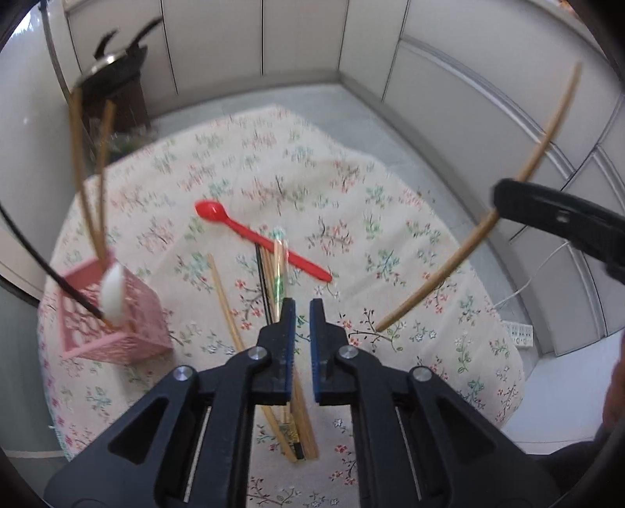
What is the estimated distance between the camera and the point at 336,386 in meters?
0.068

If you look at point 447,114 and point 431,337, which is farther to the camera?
point 447,114

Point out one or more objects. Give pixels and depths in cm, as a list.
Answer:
- red spoon (258, 238): 26.7 cm
- pink lattice holder (117, 324): 11.4 cm

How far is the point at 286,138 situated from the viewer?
361 mm

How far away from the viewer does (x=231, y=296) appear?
240 millimetres

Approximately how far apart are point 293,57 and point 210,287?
112.4cm

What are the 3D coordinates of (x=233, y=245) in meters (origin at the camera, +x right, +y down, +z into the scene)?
(-0.078, 0.000, 0.267)

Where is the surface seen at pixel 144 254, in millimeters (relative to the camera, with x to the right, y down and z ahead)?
(-191, 11, 247)

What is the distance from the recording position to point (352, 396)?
66 mm

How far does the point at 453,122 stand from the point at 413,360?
0.721 meters

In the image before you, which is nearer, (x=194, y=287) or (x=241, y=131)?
(x=194, y=287)

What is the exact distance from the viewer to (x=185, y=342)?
0.211 meters

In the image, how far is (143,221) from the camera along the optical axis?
0.268 metres

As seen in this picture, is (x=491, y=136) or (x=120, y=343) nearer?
(x=120, y=343)

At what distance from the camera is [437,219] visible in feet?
0.987

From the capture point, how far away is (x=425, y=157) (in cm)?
78.6

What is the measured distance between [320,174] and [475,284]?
0.265 m

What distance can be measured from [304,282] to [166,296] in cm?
15.5
